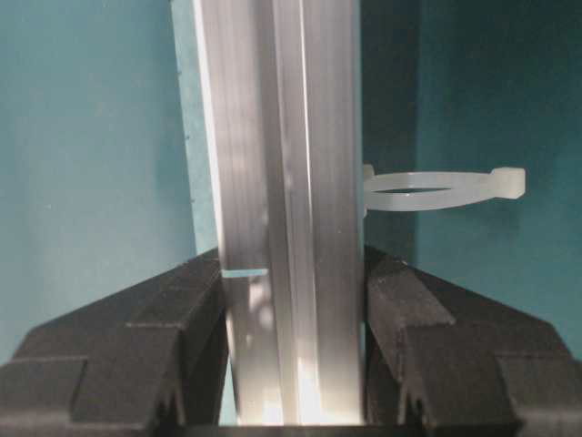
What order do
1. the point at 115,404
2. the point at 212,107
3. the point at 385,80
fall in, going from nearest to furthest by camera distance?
the point at 115,404
the point at 212,107
the point at 385,80

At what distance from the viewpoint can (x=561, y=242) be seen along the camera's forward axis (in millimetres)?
192

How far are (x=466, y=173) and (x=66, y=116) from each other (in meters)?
0.122

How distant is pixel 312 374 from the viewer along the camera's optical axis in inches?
4.76

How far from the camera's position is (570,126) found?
0.582ft

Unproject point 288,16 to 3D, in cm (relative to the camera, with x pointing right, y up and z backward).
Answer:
(0.0, 3.7, -10.4)

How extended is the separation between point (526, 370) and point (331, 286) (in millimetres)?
46

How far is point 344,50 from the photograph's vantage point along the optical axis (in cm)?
10.6

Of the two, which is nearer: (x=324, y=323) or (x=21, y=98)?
(x=324, y=323)

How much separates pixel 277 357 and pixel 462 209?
0.093 meters

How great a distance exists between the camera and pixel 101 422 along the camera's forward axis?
0.067 metres

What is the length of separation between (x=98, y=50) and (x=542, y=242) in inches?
5.86

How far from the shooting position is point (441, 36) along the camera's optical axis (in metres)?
0.167

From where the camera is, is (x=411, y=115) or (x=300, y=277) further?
(x=411, y=115)

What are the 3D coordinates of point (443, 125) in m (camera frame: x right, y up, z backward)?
(0.046, 0.030, -0.176)

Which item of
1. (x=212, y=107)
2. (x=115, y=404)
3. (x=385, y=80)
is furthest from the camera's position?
(x=385, y=80)

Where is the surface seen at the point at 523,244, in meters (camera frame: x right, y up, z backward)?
(0.076, -0.006, -0.191)

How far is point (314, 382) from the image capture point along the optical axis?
0.121m

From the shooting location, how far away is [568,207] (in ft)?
0.615

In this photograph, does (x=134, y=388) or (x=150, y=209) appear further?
(x=150, y=209)

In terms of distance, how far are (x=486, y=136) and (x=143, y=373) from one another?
0.137 metres

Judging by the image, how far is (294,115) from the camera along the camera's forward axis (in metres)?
0.108

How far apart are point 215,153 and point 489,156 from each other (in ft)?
0.352
